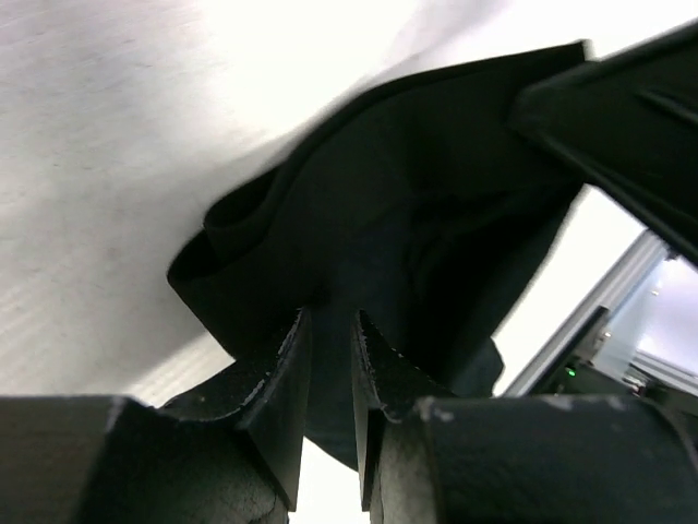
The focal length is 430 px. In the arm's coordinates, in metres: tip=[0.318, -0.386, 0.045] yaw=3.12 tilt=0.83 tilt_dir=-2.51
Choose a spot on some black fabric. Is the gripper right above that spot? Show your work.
Black fabric: at (412, 212)
Where the gripper would land: (307, 300)
Error right in the image ≈ 0.052 m
Error up in the image ≈ 0.024 m
Image right, in the arm's axes = (cos(yaw), sin(yaw)) = (cos(3.12), sin(3.12)) = (-1.000, 0.022)
Image up, in the arm's axes = (-sin(yaw), cos(yaw)) = (-0.022, -1.000)
Move = error right × image right + error up × image up = 0.052 × (-1.000, 0.022) + 0.024 × (-0.022, -1.000) = (-0.053, -0.023) m
Goal = tip + move = (0.318, -0.386) + (-0.053, -0.023) = (0.265, -0.409) m
Length of the move = √((-0.053)² + (-0.023)²) = 0.058 m
Lined up (within 0.02 m)? 0.058 ≥ 0.02, so no
